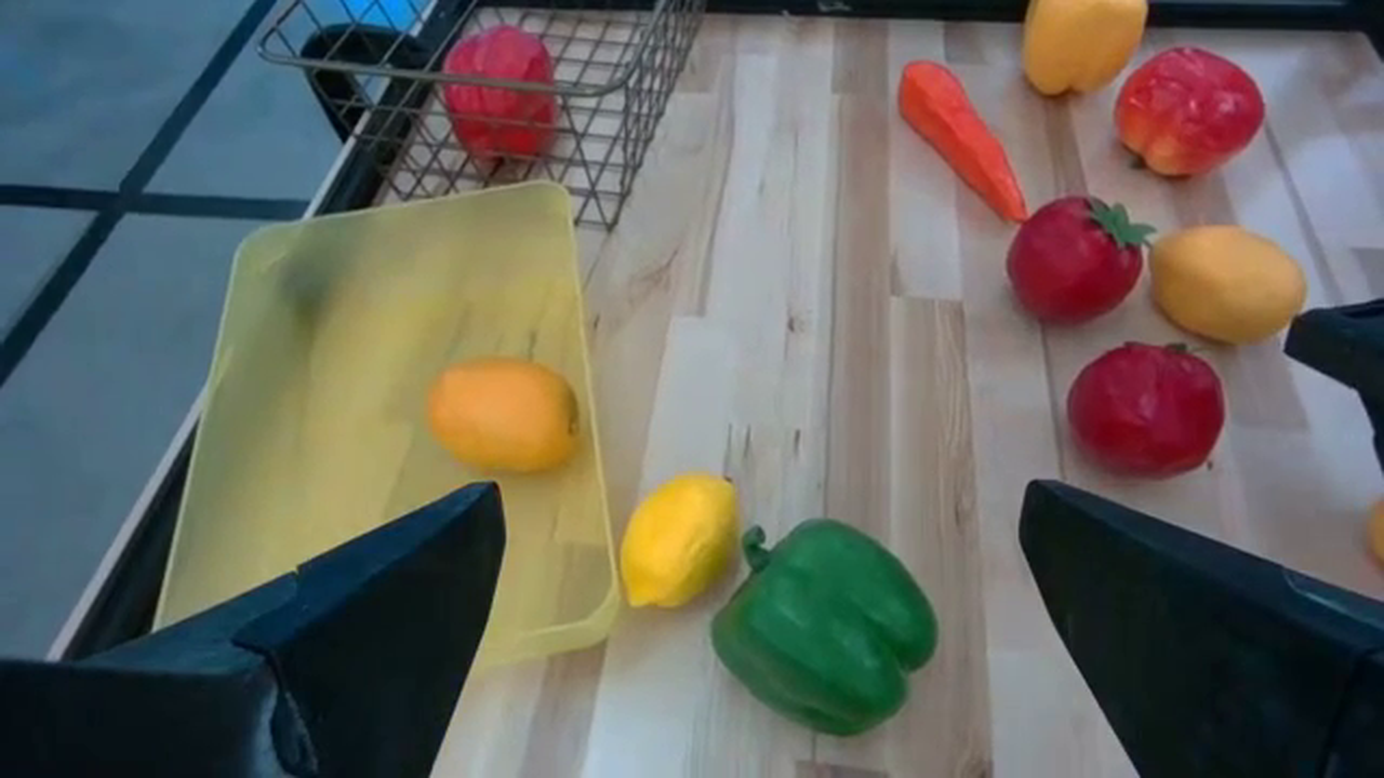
farther from camera: the yellow lemon located at [680, 532] or the green pepper?
[A] the green pepper
[B] the yellow lemon
B
Please work out how wide the green pepper is.
[A] 7 centimeters
[B] 11 centimeters
A
Roughly how far is the carrot located at [935, 104] from the green pepper located at [824, 627] in the actual scene?
[A] 38 centimeters
[B] 24 centimeters
[C] 16 centimeters
[D] 58 centimeters
A
the depth at the carrot?
[A] 94 centimeters
[B] 48 centimeters
B
